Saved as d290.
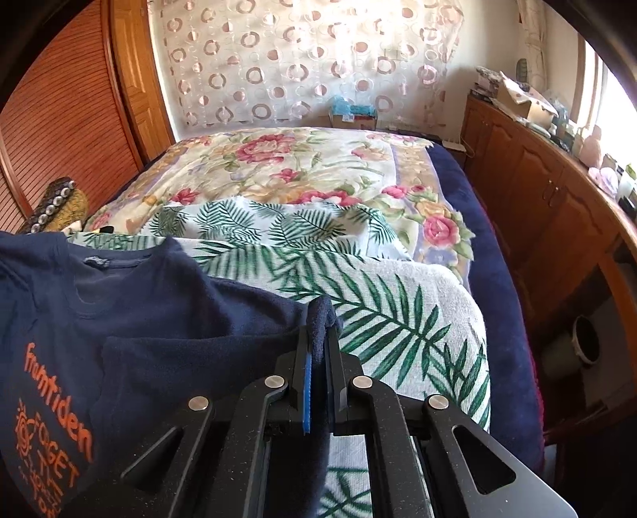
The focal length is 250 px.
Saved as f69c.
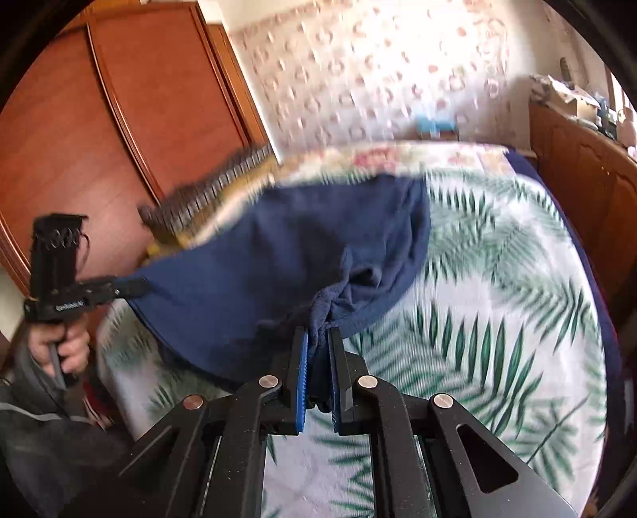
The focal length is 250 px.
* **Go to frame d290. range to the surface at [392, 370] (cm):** 12.1
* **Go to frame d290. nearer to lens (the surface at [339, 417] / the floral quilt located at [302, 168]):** surface at [339, 417]
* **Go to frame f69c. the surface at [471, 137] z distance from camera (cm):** 144.7
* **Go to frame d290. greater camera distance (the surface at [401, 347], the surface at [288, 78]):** surface at [288, 78]
